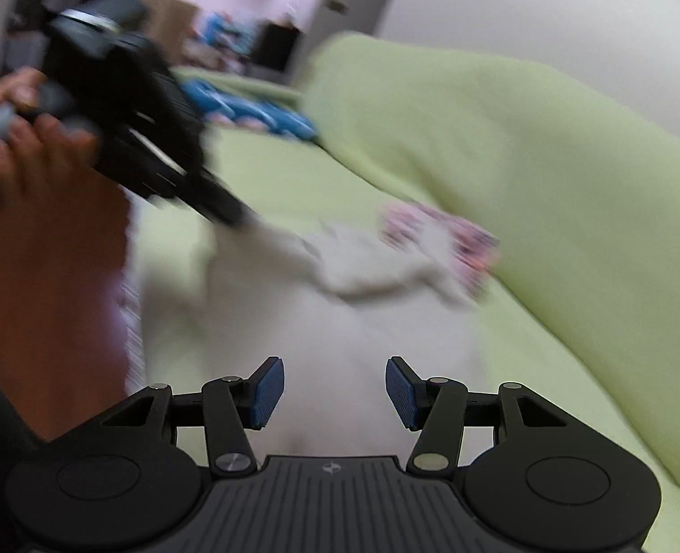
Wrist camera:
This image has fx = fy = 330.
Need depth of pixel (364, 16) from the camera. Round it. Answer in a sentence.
The camera is 214 centimeters from pixel (364, 16).
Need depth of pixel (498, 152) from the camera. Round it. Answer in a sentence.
The camera is 56 centimeters from pixel (498, 152).
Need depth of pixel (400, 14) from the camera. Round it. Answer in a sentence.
The camera is 121 centimeters from pixel (400, 14).
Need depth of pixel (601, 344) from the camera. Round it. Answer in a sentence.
The camera is 38 centimeters from pixel (601, 344).
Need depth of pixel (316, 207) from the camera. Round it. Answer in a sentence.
The camera is 59 centimeters from pixel (316, 207).
